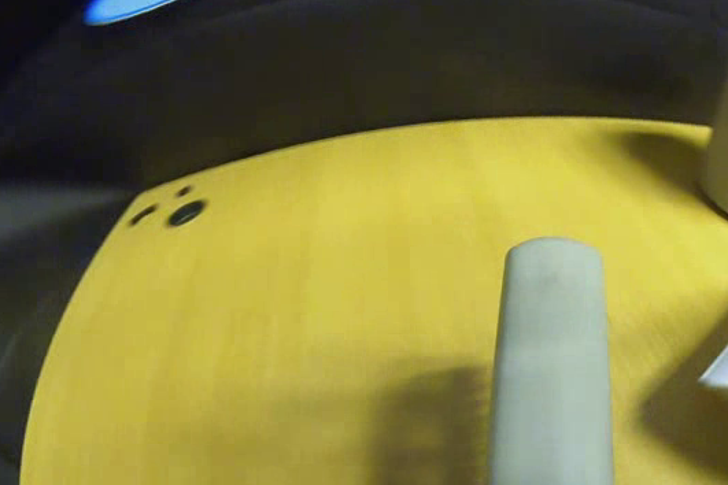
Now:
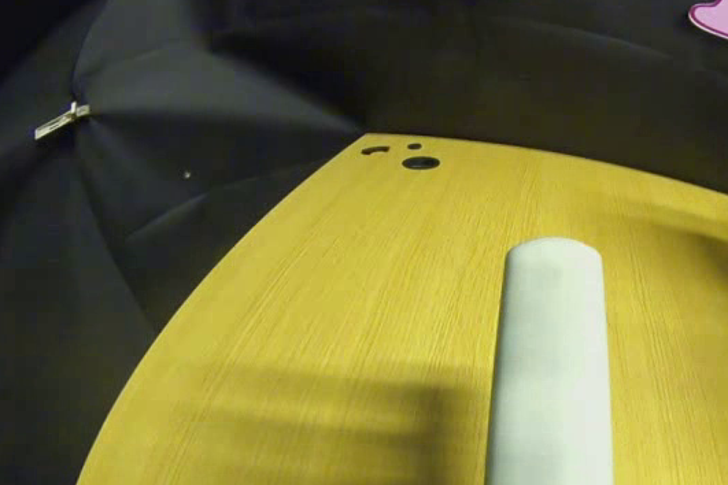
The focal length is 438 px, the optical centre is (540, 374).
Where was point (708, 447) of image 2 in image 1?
hidden
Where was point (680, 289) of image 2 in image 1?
hidden
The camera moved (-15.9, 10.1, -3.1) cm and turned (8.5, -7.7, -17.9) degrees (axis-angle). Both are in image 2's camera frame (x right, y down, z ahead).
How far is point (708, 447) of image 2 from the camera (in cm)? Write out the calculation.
In image 1: hidden, so can't triangulate
Depth by eye ≈ 32.8 cm
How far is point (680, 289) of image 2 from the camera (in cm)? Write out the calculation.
In image 1: hidden, so can't triangulate
Depth by eye ≈ 46.7 cm
